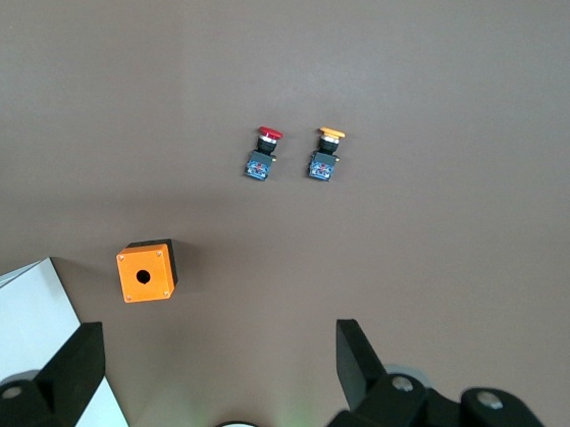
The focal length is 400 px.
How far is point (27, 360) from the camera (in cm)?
52.1
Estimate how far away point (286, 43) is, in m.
0.598
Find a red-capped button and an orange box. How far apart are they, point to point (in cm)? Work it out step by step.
Red-capped button: at (267, 131), depth ~ 59.3 cm
Orange box: at (147, 264), depth ~ 59.3 cm
Gap across the image ~ 26.9 cm
Depth gap = 59.3 - 59.3 = 0.0 cm
Total distance = sqrt(gap across the image**2 + depth gap**2) = sqrt(26.9**2 + 0.0**2) = 26.9 cm
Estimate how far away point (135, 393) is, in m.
0.695
